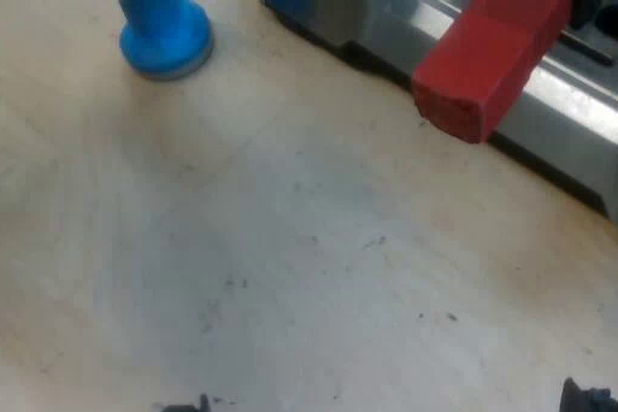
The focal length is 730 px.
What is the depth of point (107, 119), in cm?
40.1
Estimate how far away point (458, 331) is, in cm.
31.5
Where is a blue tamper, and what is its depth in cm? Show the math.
Position in the image: (165, 36)
Edges: (119, 40), (213, 40)
Span in the image = 213 - 119 = 94 px
Physical span ≈ 5.1 cm
Distance from the camera = focal length · physical span / span in the image = 730 · 5.1 / 94 = 39.6 cm
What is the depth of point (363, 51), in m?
0.368
